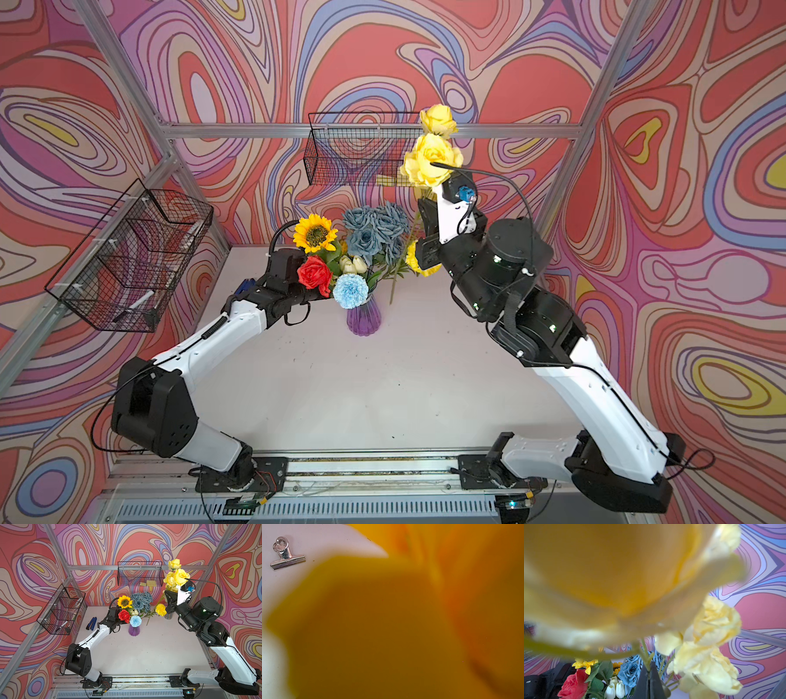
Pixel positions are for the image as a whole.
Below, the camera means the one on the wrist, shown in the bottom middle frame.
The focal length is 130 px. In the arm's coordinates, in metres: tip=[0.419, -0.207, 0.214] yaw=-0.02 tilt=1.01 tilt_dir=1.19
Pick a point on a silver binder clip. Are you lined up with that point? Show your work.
Silver binder clip: pixel (287, 556)
Where the gripper would land if it went straight down: (326, 664)
Offset right in the image: about -0.114 m
Offset up in the image: about 0.194 m
Image right, in the arm's axes = (cos(yaw), sin(yaw)) = (cos(-0.02), sin(-0.02)) = (1.000, -0.020)
Image up, in the arm's axes = (-sin(yaw), cos(yaw)) = (0.020, 1.000)
Move = offset right * image right + offset up * image up = -0.114 * (1.000, -0.020) + 0.194 * (0.020, 1.000) = (-0.110, 0.196) m
New position = tip + move = (0.419, -0.207) + (-0.110, 0.196) = (0.309, -0.011) m
Length of the move = sqrt((-0.110)^2 + 0.196^2) = 0.225 m
Lined up (within 0.02 m)? 0.225 >= 0.02, so no
